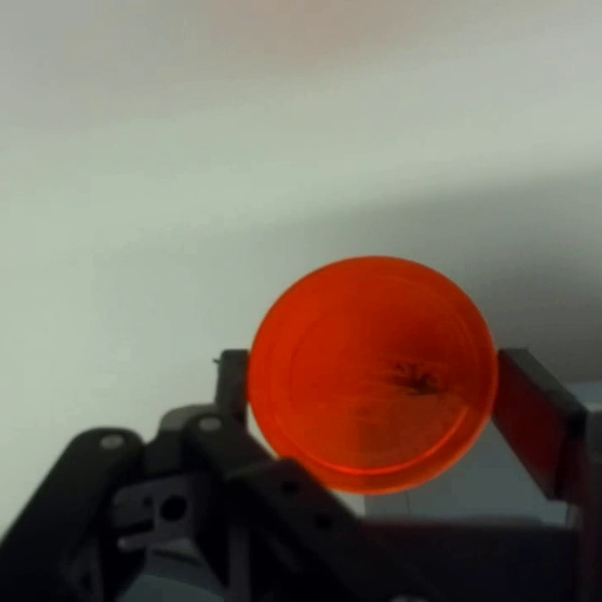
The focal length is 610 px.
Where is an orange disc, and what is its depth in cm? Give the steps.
Pixel: (371, 370)
Opposite edges: (272, 308), (476, 438)
Span in pixels = √((476 − 272)² + (438 − 308)²) = 242 px
True span ≈ 6.2 cm
Distance = focal length × true span ÷ span in pixels = 610 × 6.2 ÷ 242 = 15.6 cm
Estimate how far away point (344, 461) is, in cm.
15.8
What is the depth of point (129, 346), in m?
0.353
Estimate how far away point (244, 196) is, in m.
0.294
